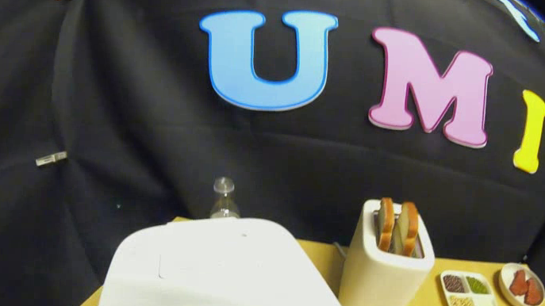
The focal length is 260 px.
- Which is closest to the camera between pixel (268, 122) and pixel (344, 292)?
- pixel (344, 292)
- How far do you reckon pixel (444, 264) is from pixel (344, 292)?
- 35.5cm
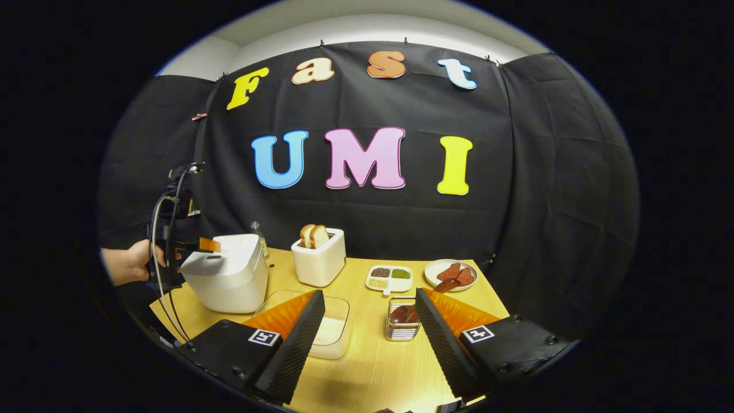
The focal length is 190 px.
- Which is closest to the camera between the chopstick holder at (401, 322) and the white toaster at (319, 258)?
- the chopstick holder
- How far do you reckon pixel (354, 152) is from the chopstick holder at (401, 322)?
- 73.1cm
